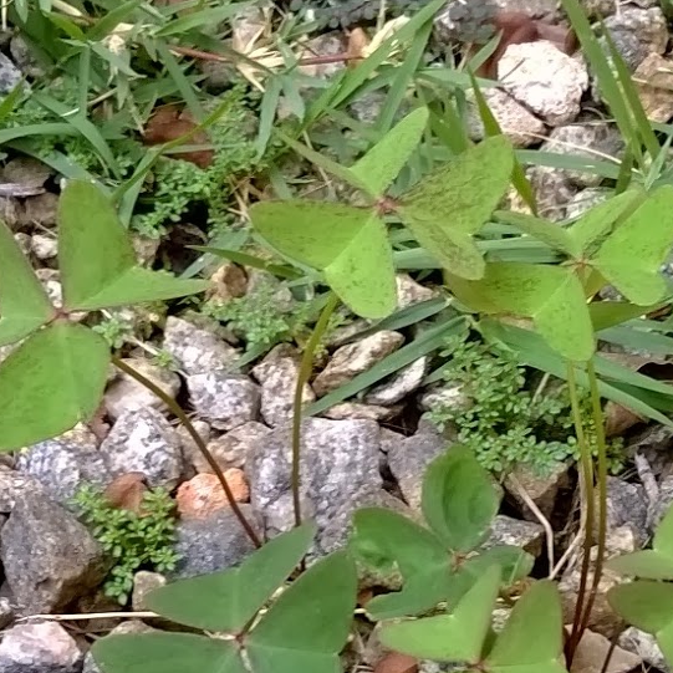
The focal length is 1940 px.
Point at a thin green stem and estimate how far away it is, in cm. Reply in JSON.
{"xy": [299, 393], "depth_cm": 41.0}
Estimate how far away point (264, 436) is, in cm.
48.9
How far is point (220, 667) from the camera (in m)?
0.376
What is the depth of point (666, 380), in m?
0.497
